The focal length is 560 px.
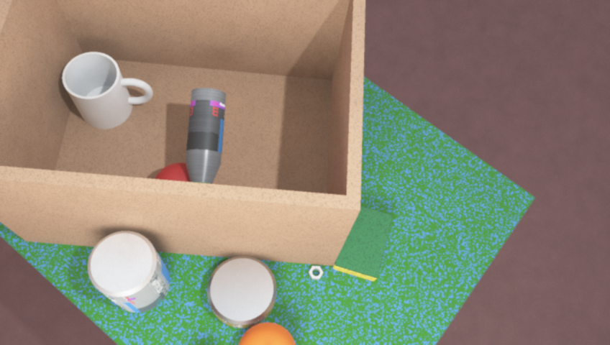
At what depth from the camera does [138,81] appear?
750mm

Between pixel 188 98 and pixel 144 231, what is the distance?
0.248 metres

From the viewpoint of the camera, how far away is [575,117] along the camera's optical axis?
177.5cm

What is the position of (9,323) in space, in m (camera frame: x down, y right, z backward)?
(0.377, -0.738, -1.408)

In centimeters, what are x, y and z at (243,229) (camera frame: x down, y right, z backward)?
(6.3, -6.8, -62.5)

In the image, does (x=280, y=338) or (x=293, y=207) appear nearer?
(x=293, y=207)

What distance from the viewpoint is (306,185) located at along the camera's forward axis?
0.785 meters

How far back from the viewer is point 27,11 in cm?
64.9

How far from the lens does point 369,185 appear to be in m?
0.795

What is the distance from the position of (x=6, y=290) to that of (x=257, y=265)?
40.77 inches

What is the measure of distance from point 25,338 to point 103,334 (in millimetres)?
189

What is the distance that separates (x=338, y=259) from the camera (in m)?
0.724

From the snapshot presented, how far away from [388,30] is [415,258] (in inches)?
49.22

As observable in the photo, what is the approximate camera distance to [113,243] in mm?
625

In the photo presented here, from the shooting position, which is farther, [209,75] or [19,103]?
[209,75]

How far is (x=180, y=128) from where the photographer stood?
0.806 metres

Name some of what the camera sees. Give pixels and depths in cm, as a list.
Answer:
- can (129, 272): 61.3 cm
- bottle (205, 134): 67.5 cm
- sponge (365, 244): 73.5 cm

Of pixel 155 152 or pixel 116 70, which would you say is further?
pixel 155 152
